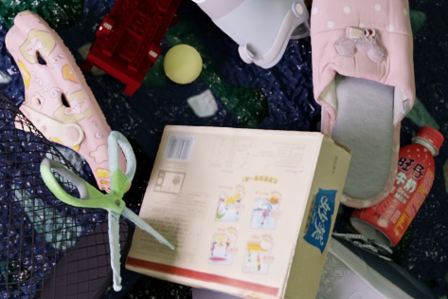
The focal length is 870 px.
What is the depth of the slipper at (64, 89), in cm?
83.4
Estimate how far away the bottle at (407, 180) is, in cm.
95.9
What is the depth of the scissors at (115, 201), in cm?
76.1
